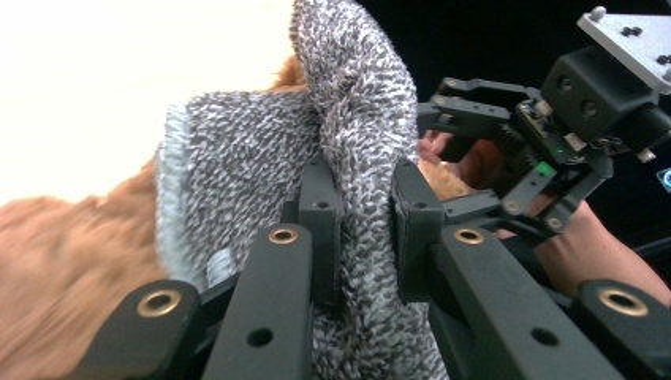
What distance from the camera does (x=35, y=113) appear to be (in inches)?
7.15

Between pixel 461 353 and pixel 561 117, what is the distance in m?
0.174

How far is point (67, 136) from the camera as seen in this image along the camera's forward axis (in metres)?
0.185

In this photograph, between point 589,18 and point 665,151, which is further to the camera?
point 665,151

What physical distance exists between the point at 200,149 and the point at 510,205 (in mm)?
147

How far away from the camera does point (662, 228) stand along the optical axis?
1039mm

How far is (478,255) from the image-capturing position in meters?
0.069

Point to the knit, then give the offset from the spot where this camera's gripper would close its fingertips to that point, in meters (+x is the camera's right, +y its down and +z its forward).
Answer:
(238, 159), offset (-0.042, -0.007, 0.022)

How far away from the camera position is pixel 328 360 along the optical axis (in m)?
0.090

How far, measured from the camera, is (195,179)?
125 mm

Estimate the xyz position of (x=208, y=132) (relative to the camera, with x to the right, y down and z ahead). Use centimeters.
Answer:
(-4.9, -2.2, 13.2)

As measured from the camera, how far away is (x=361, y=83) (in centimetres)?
10.3

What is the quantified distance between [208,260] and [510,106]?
20.6 centimetres

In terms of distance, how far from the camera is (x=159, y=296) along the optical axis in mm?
62

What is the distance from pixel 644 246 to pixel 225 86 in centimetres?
130.8

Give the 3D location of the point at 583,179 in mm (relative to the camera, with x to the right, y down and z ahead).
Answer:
(135, -6, 186)

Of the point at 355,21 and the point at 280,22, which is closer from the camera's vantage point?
the point at 355,21

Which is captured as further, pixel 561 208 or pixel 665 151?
pixel 665 151
